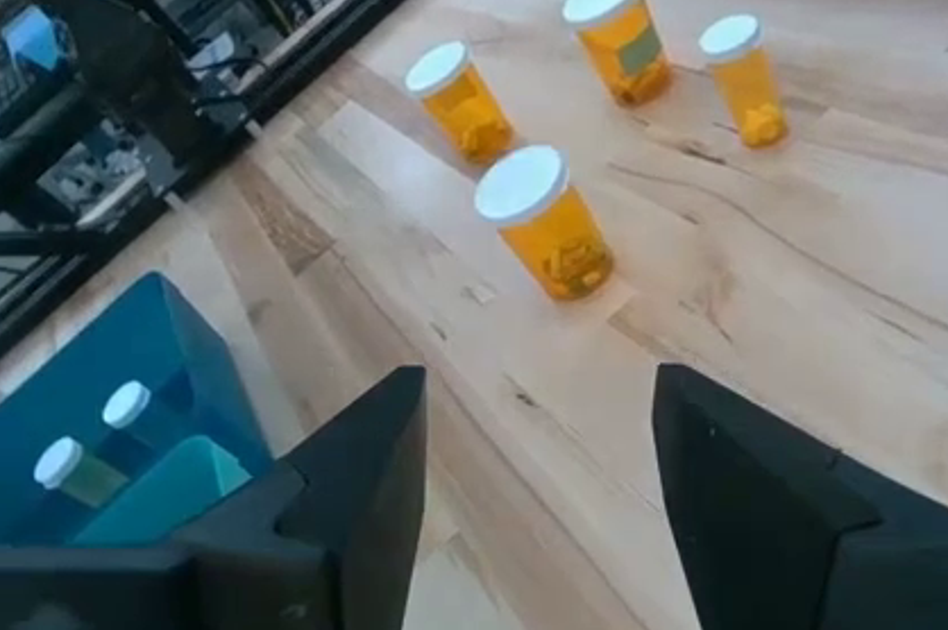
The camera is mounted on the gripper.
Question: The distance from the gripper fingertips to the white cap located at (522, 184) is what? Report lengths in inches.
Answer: 9.1

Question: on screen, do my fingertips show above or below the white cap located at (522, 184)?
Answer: below

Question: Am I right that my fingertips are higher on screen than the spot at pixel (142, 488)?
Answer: yes

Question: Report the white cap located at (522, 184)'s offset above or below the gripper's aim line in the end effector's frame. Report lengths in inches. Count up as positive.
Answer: -0.9

